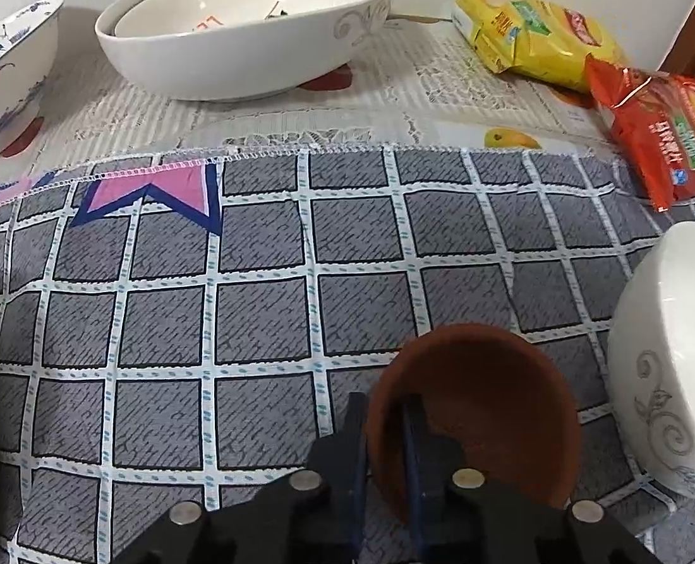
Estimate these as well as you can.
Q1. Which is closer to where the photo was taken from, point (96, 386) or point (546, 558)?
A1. point (546, 558)

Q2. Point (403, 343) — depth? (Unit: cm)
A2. 14.7 cm

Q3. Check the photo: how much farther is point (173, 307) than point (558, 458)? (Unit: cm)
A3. 4.6 cm

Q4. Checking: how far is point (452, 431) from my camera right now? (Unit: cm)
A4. 12.8 cm

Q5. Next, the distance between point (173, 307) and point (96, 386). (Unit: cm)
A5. 4.7 cm

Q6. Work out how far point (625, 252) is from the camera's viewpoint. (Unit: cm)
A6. 17.5 cm

